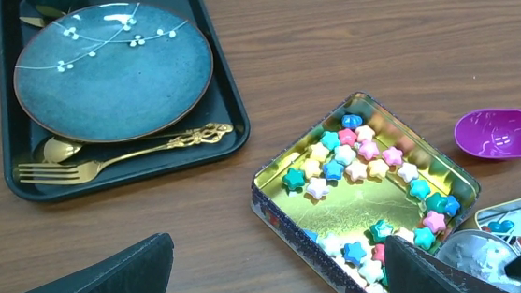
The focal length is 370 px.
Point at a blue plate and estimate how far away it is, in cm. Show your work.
Location: (111, 72)
Opposite edges: (15, 73), (211, 73)
Apparent span = 211 - 15 = 196 px
Actual span: about 21.0 cm
Distance = focal length * actual span / apparent span = 370 * 21.0 / 196 = 39.6 cm
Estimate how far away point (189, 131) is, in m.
0.406
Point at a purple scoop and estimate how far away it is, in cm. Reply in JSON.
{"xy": [488, 133], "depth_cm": 43.8}
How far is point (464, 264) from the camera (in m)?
0.331
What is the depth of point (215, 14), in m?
0.507
